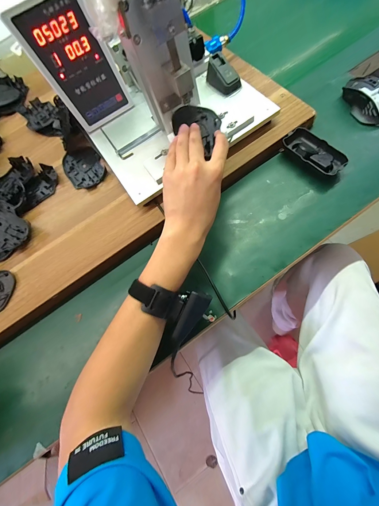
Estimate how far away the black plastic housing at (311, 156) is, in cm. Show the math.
Endpoints: (286, 135), (341, 170)
True size: about 11.2 cm
Apparent size = sqrt((341 - 286)^2 + (170 - 135)^2) = 65 px
Focal length: about 230 px
Depth = focal length * true size / apparent size = 230 * 11.2 / 65 = 39.6 cm
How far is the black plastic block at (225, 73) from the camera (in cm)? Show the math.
Endpoints: (210, 55), (237, 90)
True size: about 8.3 cm
Apparent size = sqrt((237 - 210)^2 + (90 - 55)^2) = 44 px
Depth = focal length * true size / apparent size = 230 * 8.3 / 44 = 43.4 cm
